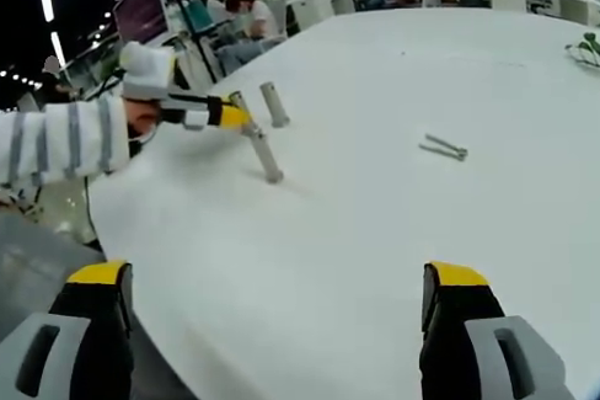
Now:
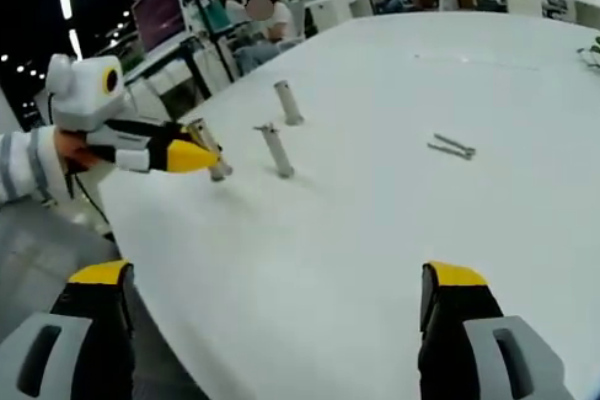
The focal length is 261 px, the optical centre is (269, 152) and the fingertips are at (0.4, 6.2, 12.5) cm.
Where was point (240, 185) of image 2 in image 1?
[227, 190]
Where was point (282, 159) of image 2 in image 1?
[270, 164]
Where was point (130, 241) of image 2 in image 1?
[118, 247]
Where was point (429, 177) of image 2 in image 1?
[421, 179]
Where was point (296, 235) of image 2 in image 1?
[289, 242]
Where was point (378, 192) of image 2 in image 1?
[370, 196]
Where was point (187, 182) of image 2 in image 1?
[175, 188]
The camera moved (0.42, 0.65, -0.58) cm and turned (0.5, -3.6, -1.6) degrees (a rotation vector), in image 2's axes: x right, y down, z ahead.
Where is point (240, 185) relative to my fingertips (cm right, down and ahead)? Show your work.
Same point in image 1: (227, 190)
Lens distortion: small
Without the rotation = (227, 190) rotated by (-0.5, 3.6, 1.6) degrees = (243, 191)
Parallax in y = 191 − 185 = 6 px, too small to triangulate
Depth ≈ 30.4 cm
Right of the camera = (x − centre x) × depth ÷ focal length = (240 − 269) × 30.4 ÷ 261 = -3.4 cm
Down from the camera = (y − centre y) × depth ÷ focal length = (185 − 152) × 30.4 ÷ 261 = 3.8 cm
From the fingertips = (right, down, depth) − fingertips = (-3.4, 3.8, 30.4) − (0.4, 6.2, 12.5) = (-3.8, -2.4, 17.9) cm
If I closed now, would that point be between the fingertips? no
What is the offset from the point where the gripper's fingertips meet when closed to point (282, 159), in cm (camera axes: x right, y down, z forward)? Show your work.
Same point in image 1: (270, 164)
Lens distortion: small
Without the rotation = (270, 164) rotated by (-0.5, 3.6, 1.6) degrees = (286, 167)
Parallax in y = 167 − 159 = 8 px, too small to triangulate
Depth ≈ 27.4 cm
Right of the camera = (x − centre x) × depth ÷ focal length = (282 − 269) × 27.4 ÷ 261 = 1.4 cm
Down from the camera = (y − centre y) × depth ÷ focal length = (159 − 152) × 27.4 ÷ 261 = 0.7 cm
From the fingertips = (right, down, depth) − fingertips = (1.4, 0.7, 27.4) − (0.4, 6.2, 12.5) = (1.0, -5.5, 14.9) cm
If I closed now, would that point be between the fingertips? no
